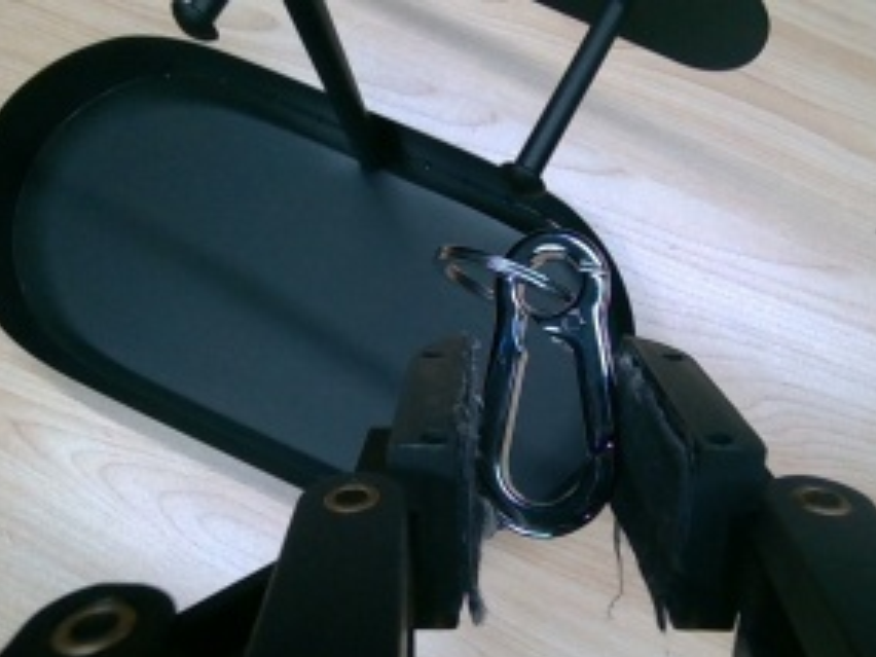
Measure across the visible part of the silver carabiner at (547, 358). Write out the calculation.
True size ≈ 4.6 cm
Edge pixels: (547, 232), (547, 535)
Size in pixels = 535 - 232 = 303 px
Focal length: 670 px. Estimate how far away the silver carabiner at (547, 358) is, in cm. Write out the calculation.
Distance from the camera = focal length × true size / size in pixels = 670 × 4.6 / 303 = 10.2 cm
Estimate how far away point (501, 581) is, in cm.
29.1
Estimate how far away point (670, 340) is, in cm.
30.3
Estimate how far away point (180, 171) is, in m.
0.314
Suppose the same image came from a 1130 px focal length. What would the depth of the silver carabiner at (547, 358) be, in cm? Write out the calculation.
Distance from the camera = focal length × true size / size in pixels = 1130 × 4.6 / 303 = 17.2 cm
